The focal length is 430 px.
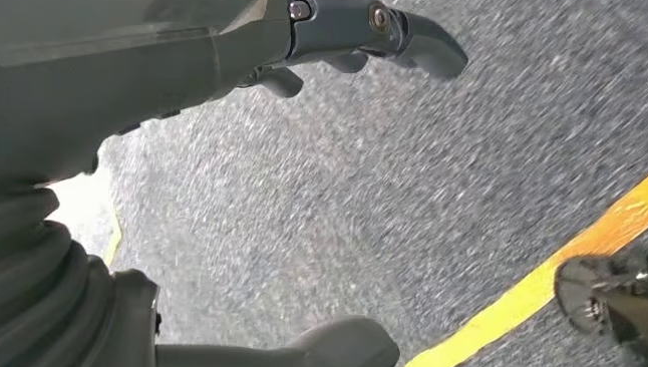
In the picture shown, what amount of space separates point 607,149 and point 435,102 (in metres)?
0.173

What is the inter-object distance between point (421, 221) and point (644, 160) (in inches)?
8.78

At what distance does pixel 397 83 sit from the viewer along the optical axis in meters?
0.488

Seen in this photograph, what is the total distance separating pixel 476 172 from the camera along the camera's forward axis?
436mm

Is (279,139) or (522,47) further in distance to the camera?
(279,139)

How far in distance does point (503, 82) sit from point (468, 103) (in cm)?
4.0

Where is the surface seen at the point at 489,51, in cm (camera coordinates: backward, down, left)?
(-41.5, -13.2, -16.5)

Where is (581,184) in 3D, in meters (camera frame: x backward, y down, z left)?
(-0.370, 0.001, -0.231)

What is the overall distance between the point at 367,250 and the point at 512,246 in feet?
0.591

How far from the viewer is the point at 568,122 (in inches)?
14.68

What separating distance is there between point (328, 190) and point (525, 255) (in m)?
0.258

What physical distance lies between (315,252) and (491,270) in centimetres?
24.5

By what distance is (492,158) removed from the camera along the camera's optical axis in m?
0.424

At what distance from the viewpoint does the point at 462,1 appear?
42.9 cm

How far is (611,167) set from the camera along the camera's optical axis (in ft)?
1.158

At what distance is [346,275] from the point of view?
566 millimetres

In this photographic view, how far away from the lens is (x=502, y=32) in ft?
1.327

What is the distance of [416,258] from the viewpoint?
1.619 feet

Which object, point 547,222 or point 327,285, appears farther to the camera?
point 327,285

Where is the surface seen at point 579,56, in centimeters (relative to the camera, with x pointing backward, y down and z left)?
(-36.1, -11.3, -22.6)
